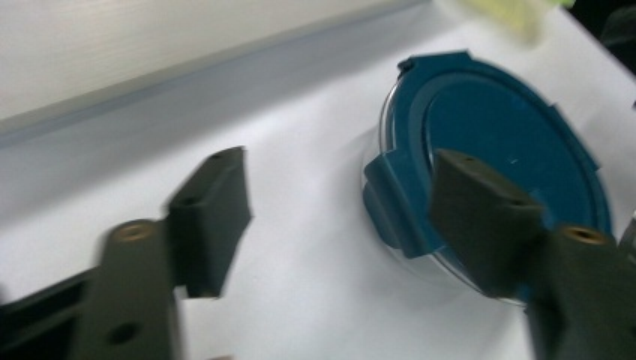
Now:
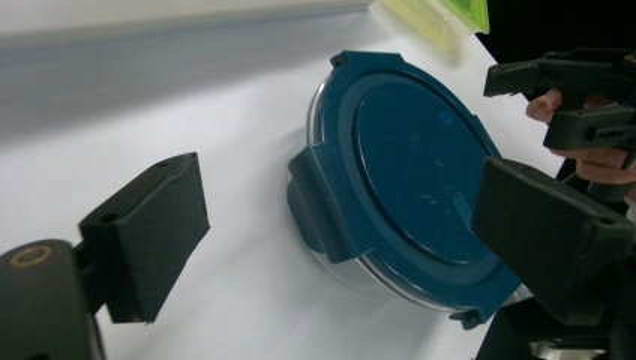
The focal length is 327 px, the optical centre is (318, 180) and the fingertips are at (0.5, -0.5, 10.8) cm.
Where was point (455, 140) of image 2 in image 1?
[530, 134]
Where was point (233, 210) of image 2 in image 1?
[313, 209]
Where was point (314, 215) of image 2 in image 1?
[390, 216]
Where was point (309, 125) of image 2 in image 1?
[381, 132]
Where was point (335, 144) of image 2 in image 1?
[406, 149]
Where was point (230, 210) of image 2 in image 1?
[311, 209]
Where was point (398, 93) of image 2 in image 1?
[467, 91]
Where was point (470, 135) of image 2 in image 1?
[547, 128]
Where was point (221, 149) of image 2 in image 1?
[300, 154]
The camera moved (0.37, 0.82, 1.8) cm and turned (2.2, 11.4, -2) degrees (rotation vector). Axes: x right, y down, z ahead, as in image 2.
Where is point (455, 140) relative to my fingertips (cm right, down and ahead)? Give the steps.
Match in image 1: (530, 134)
Lens distortion: small
With the camera's turn undone = (530, 134) rotated by (-2.2, -11.4, 2) degrees = (448, 156)
Shift in y = 156 - 140 = 16 px
Pixels from centre = 156 - 180 = -24 px
Depth = (focal length × move down - pixels from centre × move ahead) / shift = (327 × 0.82 - (-24) × 1.8) / 16 = (268.14 - (-43.2)) / 16 = 311.34 / 16 = 19.5 cm
Right of the camera = (x - centre x) × depth / focal length = (455 - 318) × 19.5 / 327 = 8.2 cm
Down from the camera = (y - centre y) × depth / focal length = (140 - 180) × 19.5 / 327 = -2.4 cm
From the fingertips = (right, down, depth) - fingertips = (8.2, -2.4, 19.5) - (0.5, -0.5, 10.8) = (7.7, -1.9, 8.7) cm
Between the fingers? no
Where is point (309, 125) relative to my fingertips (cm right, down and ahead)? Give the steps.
Match in image 1: (381, 132)
Lens distortion: small
With the camera's turn undone = (381, 132) rotated by (-2.2, -11.4, 2) degrees = (316, 147)
Shift in y = 147 - 125 = 22 px
Pixels from centre = 147 - 180 = -33 px
Depth = (focal length × move down - pixels from centre × move ahead) / shift = (327 × 0.82 - (-33) × 1.8) / 22 = (268.14 - (-59.4)) / 22 = 327.54 / 22 = 14.9 cm
Right of the camera = (x - centre x) × depth / focal length = (309 - 318) × 14.9 / 327 = -0.4 cm
Down from the camera = (y - centre y) × depth / focal length = (125 - 180) × 14.9 / 327 = -2.5 cm
From the fingertips = (right, down, depth) - fingertips = (-0.4, -2.5, 14.9) - (0.5, -0.5, 10.8) = (-0.9, -2.0, 4.1) cm
Between the fingers? no
